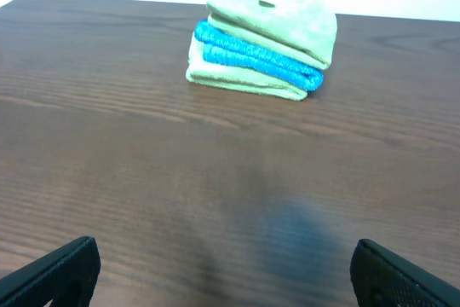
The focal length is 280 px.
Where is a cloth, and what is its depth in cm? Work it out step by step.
Pixel: (229, 51)
Endpoints: (194, 35), (316, 88)
Size in pixels = √((316 − 194)² + (88 − 35)²) = 133 px
Real size ≈ 15.7 cm
Depth = focal length × real size ÷ size in pixels = 280 × 15.7 ÷ 133 = 33.1 cm
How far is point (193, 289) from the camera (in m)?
0.204
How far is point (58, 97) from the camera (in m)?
0.356
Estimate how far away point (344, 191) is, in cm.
26.0
